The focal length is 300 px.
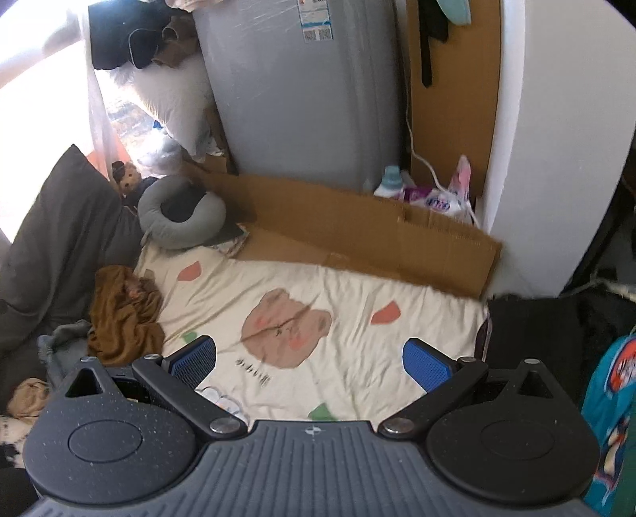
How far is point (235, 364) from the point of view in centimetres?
67.6

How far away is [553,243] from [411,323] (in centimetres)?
38.1

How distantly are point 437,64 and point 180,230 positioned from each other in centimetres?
85.9

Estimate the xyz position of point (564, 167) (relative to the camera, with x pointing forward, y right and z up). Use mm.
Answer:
(366, 433, 185)

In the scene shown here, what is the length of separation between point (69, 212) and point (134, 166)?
299 millimetres

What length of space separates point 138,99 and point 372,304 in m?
0.964

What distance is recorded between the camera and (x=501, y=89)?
18.86 inches

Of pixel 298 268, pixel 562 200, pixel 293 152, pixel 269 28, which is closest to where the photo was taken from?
pixel 562 200

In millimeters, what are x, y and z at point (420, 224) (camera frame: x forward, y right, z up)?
(645, 232, 109)

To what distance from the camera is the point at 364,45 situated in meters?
0.511

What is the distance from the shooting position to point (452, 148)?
72.4cm

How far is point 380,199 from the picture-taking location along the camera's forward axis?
0.669 m

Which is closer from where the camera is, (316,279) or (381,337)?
(381,337)

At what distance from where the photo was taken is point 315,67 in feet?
1.762

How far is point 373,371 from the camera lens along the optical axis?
621 millimetres

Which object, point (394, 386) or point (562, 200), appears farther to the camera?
point (394, 386)

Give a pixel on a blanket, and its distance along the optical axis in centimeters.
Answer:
(338,286), 78.1 centimeters

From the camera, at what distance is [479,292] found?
2.139 feet
